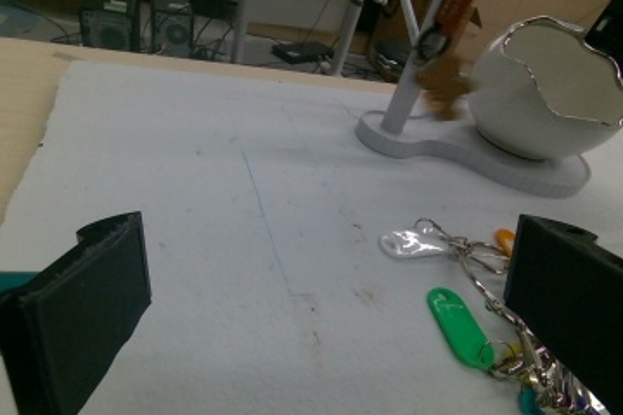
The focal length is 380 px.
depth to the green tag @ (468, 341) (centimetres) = 19.3
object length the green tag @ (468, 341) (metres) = 0.047
